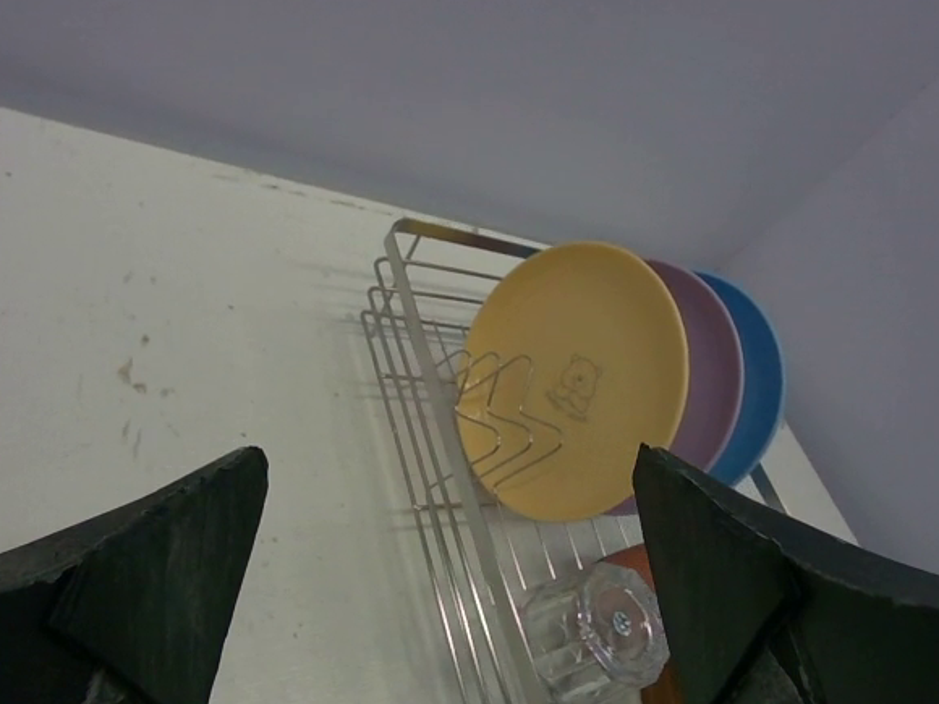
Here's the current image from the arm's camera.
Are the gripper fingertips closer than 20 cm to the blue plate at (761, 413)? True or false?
False
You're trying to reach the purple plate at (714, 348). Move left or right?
Right
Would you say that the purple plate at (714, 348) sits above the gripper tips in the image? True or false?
True
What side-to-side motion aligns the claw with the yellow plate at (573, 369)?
Right 7.8 cm
